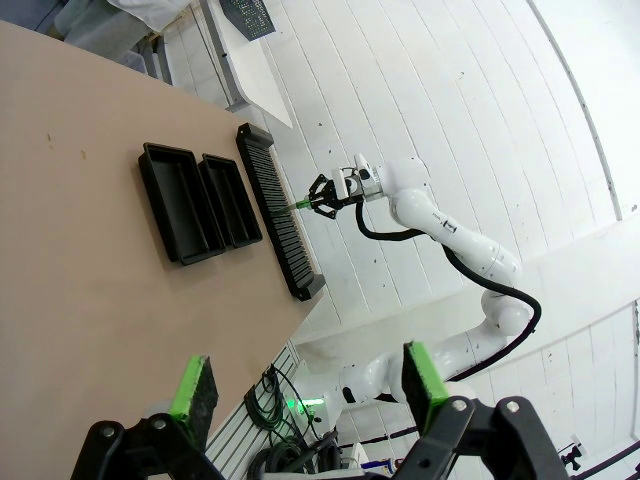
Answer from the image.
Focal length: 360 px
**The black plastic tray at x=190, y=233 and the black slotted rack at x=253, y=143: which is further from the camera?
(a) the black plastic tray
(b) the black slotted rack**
(b)

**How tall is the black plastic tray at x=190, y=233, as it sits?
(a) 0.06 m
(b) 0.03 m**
(b)

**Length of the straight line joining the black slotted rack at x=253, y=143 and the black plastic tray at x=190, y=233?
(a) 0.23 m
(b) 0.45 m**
(b)

